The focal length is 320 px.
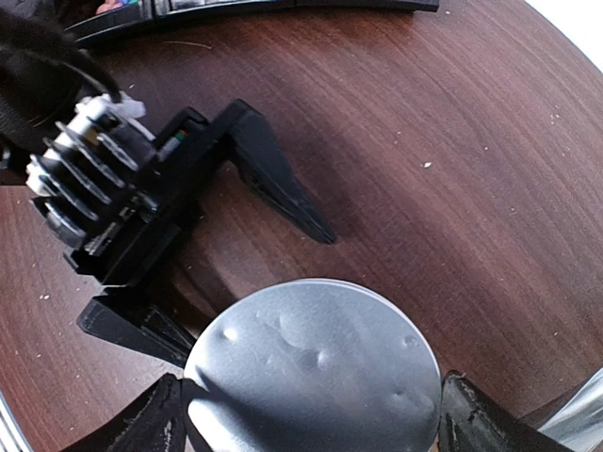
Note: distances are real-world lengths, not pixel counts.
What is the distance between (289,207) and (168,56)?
20.0 cm

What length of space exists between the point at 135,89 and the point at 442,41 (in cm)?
27.4

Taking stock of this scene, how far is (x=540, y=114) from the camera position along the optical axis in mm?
217

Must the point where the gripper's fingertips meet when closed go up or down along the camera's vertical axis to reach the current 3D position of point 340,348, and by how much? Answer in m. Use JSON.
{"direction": "up", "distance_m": 0.017}

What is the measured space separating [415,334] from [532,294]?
158 mm

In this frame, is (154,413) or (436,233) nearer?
(154,413)

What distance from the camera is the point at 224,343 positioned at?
0.300ft

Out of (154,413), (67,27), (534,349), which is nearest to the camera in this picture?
(154,413)

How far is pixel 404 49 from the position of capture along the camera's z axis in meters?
0.233

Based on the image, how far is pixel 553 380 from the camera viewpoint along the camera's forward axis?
0.167 m

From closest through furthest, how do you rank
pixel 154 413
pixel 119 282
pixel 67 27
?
pixel 154 413
pixel 119 282
pixel 67 27

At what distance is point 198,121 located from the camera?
14.2 centimetres

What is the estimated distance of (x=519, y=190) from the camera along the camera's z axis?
20.1 centimetres

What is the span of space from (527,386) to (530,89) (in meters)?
0.248

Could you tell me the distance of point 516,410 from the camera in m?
0.165

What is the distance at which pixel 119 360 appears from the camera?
0.599 ft

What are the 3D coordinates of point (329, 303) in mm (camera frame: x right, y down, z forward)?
(7, 24, 95)

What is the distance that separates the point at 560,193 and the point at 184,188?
26.8 centimetres

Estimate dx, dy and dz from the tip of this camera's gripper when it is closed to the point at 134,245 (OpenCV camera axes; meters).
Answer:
(-0.088, -0.044, 0.052)

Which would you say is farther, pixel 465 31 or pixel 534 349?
pixel 465 31

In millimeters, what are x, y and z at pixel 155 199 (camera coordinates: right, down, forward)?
(-67, -11, 132)

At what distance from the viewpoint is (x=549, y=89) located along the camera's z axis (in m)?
0.224

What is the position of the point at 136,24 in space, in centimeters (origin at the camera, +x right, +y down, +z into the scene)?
(-15.0, -17.7, 21.7)

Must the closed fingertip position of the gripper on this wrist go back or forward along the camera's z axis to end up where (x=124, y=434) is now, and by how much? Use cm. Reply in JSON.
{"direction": "back", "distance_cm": 3.6}

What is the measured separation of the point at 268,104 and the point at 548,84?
265 mm

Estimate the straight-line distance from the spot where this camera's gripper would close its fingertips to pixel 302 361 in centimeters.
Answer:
1.4
